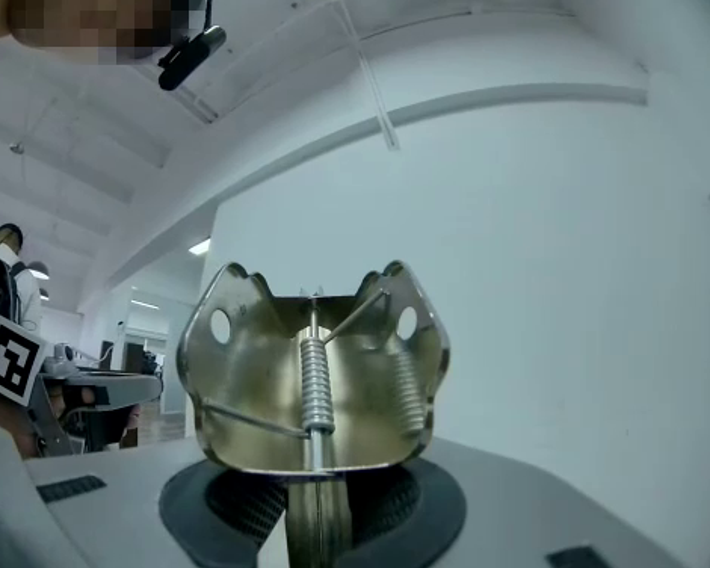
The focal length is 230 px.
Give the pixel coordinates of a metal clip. (316, 370)
